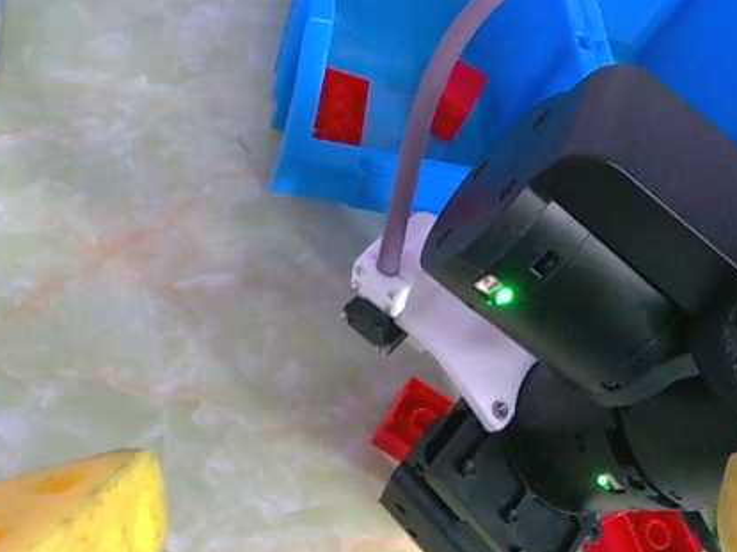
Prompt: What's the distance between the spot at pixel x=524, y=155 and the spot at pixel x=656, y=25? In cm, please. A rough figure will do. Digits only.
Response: 45

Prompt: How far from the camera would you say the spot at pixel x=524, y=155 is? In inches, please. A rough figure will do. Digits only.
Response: 6

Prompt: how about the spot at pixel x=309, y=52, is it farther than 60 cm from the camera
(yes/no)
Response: No.

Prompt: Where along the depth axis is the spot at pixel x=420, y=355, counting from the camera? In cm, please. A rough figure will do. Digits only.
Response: 37

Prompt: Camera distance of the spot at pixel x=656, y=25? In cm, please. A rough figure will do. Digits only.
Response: 53

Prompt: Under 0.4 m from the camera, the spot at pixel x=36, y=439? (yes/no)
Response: Yes.

